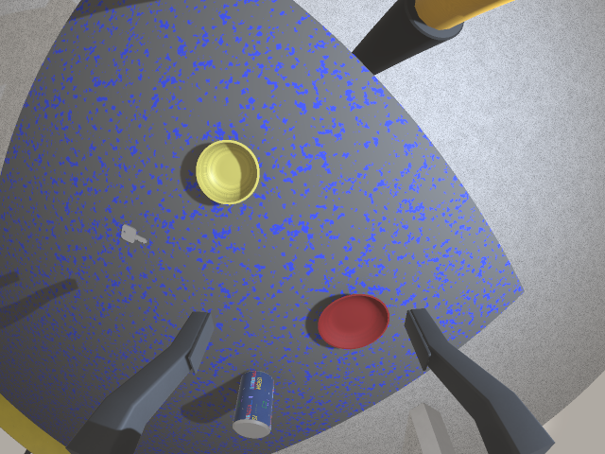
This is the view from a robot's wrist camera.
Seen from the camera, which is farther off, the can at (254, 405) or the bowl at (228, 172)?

the can

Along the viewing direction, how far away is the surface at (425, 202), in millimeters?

around 400mm

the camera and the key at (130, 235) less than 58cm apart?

yes

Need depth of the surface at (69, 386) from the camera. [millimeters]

around 586mm

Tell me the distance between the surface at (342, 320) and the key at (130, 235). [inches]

around 15in

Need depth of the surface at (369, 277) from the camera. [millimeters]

around 443mm

